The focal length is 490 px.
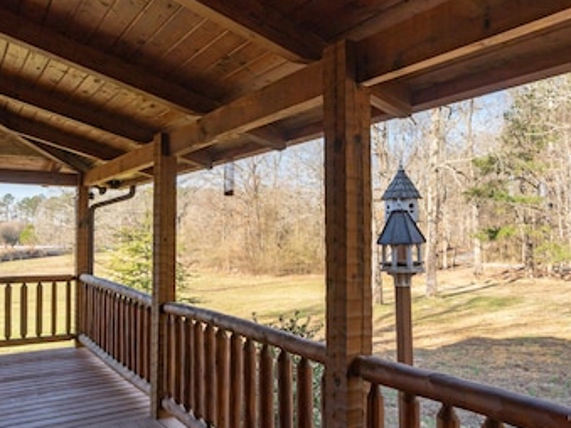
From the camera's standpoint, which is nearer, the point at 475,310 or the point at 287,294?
the point at 475,310

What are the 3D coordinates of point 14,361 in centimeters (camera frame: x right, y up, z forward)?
(-307, -166, 538)

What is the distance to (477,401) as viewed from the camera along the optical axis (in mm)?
1583

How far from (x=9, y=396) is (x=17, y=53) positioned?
290 cm

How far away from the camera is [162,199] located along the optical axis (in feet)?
12.6

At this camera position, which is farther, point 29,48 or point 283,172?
point 283,172

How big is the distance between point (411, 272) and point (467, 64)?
2.41 m

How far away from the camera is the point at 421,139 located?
38.4 feet

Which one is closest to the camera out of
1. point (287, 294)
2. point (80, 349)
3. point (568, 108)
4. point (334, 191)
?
point (334, 191)

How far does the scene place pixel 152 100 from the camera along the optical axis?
3.22 metres

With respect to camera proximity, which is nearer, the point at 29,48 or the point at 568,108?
the point at 29,48

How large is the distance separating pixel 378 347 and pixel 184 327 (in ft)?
19.2

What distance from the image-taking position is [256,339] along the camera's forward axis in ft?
8.98

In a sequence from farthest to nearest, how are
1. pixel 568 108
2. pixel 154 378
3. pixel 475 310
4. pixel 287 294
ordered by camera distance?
1. pixel 287 294
2. pixel 475 310
3. pixel 568 108
4. pixel 154 378

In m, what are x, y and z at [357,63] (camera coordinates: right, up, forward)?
(0.30, 0.63, 2.08)

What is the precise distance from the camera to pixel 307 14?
6.75ft

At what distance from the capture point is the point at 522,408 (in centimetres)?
147

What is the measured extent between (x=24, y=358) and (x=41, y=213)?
802cm

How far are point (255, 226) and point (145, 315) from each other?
988cm

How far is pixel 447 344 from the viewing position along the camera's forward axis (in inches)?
325

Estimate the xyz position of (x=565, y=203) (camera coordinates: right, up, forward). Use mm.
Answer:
(4787, 186, 8615)

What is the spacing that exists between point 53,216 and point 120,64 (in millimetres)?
10745

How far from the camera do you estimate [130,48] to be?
2771 mm
